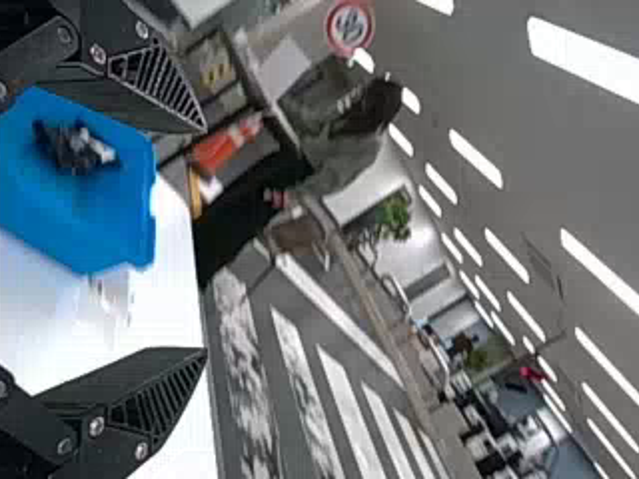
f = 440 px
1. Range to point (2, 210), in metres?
Approximately 0.435 metres.
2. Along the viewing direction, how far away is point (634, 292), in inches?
Roughly 128.4 inches from the viewpoint.
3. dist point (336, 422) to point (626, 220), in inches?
The distance is about 100.7 inches.
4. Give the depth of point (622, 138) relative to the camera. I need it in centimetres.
That's 256.0 centimetres.
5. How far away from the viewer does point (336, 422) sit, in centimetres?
The depth is 312.1 centimetres.
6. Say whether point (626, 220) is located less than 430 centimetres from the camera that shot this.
Yes
